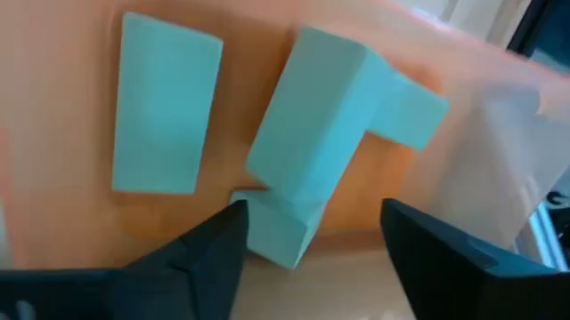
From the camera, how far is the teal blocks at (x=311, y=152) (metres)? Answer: about 0.104 metres
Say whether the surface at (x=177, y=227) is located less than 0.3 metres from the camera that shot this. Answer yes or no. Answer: yes
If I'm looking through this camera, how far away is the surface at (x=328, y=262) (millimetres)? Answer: about 155 millimetres
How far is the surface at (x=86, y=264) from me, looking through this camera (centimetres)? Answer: about 13.2 centimetres
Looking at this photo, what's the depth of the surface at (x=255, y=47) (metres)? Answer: about 0.116 metres
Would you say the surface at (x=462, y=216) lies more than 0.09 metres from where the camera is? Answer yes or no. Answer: yes
